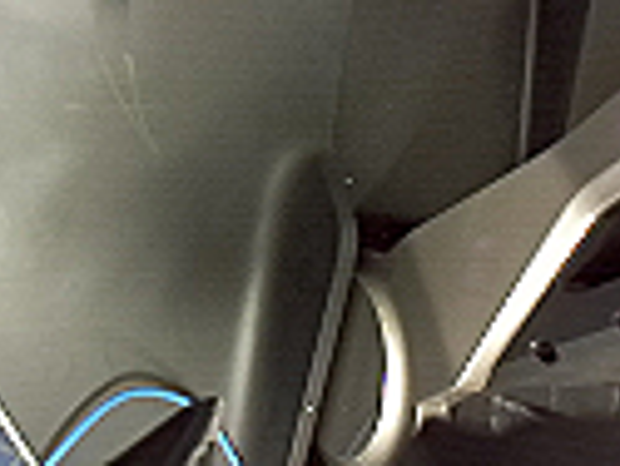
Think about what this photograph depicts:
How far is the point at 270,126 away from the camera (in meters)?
0.269

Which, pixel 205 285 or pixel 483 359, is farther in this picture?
pixel 205 285

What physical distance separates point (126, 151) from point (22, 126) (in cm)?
4.9

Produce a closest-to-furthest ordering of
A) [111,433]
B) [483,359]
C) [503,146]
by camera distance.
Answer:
[483,359] < [111,433] < [503,146]

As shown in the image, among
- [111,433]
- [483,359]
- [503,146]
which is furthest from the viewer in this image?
[503,146]

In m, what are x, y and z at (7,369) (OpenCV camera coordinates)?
(-0.155, 0.070, 0.214)

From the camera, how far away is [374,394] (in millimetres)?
213

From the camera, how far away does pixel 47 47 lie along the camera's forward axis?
207 mm

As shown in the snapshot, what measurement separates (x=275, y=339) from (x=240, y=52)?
0.170m

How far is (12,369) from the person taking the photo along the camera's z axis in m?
0.214

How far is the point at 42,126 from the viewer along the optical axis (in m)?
0.210

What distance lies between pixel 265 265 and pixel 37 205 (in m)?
0.125

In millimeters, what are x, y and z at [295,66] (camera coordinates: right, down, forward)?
(-10, -101, 273)

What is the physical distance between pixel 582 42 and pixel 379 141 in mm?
193

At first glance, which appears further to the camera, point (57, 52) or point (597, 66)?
point (597, 66)

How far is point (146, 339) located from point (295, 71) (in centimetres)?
18.2

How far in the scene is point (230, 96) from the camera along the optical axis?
0.257 metres

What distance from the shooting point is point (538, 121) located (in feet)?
1.247

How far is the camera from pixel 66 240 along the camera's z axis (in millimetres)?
220

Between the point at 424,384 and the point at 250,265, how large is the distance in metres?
0.119

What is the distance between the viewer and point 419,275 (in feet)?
0.695

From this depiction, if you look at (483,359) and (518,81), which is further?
(518,81)

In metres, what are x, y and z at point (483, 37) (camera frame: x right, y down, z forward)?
(0.141, -0.160, 0.374)
